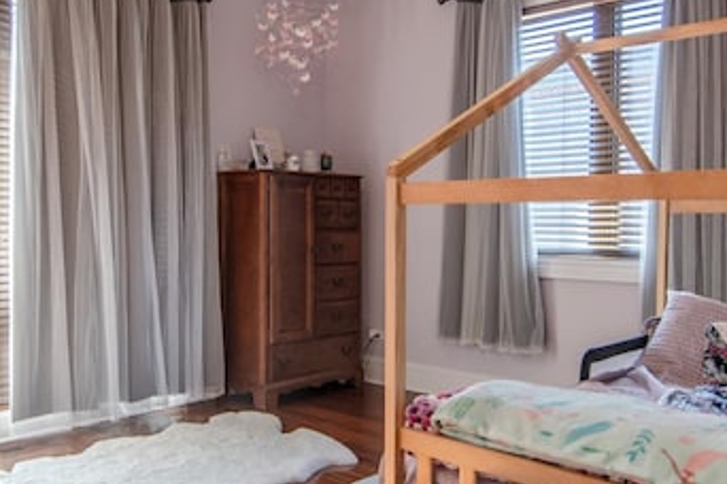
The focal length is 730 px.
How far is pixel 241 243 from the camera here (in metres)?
3.90

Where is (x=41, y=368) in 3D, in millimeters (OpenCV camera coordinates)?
(-1436, 567, 3110)

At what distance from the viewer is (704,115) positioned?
10.7 ft

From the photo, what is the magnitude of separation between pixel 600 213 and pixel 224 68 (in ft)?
6.93

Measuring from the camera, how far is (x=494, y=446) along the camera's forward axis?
1.54 meters

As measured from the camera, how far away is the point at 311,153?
14.2 ft

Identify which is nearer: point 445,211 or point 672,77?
point 672,77

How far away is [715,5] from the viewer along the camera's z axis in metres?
3.25

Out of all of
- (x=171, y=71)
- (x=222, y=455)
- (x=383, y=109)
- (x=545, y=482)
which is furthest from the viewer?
(x=383, y=109)

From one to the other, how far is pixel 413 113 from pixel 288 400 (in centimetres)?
179

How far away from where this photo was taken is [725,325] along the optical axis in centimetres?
254

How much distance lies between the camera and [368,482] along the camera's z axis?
2780 millimetres

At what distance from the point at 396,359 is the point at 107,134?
2225 mm

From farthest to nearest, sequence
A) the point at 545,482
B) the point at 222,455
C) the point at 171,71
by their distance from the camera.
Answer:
the point at 171,71 → the point at 222,455 → the point at 545,482

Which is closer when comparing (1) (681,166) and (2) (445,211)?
(1) (681,166)

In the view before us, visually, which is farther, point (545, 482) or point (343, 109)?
point (343, 109)

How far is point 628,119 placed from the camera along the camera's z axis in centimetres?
367

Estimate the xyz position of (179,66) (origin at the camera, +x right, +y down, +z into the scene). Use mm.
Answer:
(-959, -914, 3691)

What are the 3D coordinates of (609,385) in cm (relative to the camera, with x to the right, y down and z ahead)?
(76, 45, 248)

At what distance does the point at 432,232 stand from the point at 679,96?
144cm

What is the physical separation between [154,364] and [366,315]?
4.76 feet

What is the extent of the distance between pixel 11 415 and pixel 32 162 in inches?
44.0

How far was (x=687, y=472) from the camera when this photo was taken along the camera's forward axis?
1.30 m
